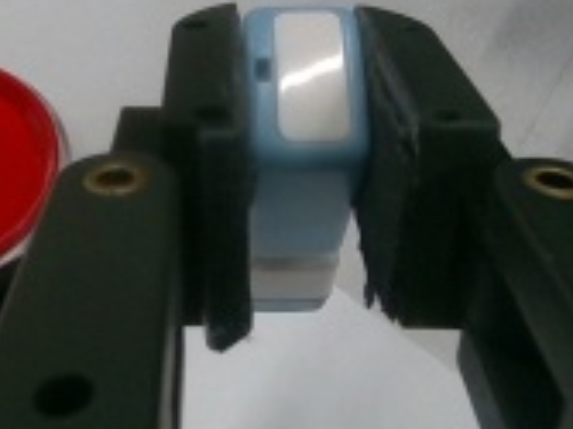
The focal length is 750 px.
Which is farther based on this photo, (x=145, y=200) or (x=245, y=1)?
(x=245, y=1)

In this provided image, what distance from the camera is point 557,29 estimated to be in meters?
0.312

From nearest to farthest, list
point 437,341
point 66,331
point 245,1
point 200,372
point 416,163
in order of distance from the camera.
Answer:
point 66,331 → point 416,163 → point 200,372 → point 437,341 → point 245,1

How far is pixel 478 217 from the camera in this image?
0.282 ft

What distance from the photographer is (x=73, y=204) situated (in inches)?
2.88

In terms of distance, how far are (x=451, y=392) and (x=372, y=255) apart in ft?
0.406

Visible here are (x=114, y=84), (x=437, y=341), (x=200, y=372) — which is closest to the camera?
(x=200, y=372)

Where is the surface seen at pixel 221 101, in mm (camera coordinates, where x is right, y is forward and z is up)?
(-8, 87, 13)

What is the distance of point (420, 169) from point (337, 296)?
0.138 metres

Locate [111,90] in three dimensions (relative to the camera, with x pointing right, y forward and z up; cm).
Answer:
(-5.8, 24.0, 4.1)

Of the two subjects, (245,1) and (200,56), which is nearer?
(200,56)

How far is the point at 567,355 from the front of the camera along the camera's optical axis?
6.4 cm

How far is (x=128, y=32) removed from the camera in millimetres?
256

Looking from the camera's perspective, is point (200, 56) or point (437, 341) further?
point (437, 341)

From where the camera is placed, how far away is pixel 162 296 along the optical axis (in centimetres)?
6.3

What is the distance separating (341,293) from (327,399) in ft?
0.104

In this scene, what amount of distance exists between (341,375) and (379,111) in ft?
0.409

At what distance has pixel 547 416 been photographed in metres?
0.076

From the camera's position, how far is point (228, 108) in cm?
8.6

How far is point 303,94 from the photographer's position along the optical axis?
10.0 centimetres

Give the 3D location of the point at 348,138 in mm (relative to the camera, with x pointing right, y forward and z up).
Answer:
(8, 99, 10)

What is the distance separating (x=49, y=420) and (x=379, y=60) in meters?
0.065

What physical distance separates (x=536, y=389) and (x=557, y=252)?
0.057ft
